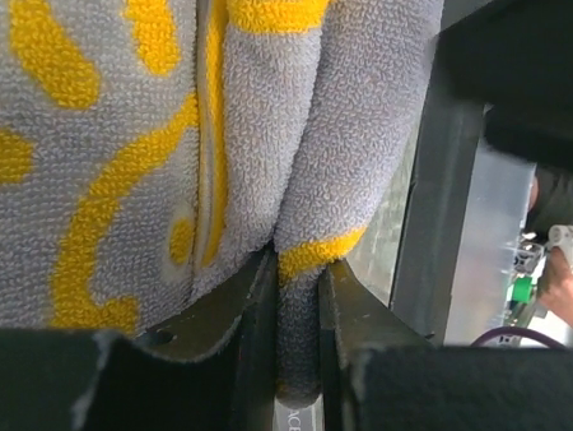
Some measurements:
the grey towel at pixel (69, 72) to the spot at (367, 205) straight line: 0.071 metres.
excess range of the spot at (307, 416) relative to the grey towel at pixel (69, 72): 0.096 metres.
viewer distance to the spot at (367, 205): 0.123 metres.
camera depth of the spot at (399, 61): 0.111 metres.
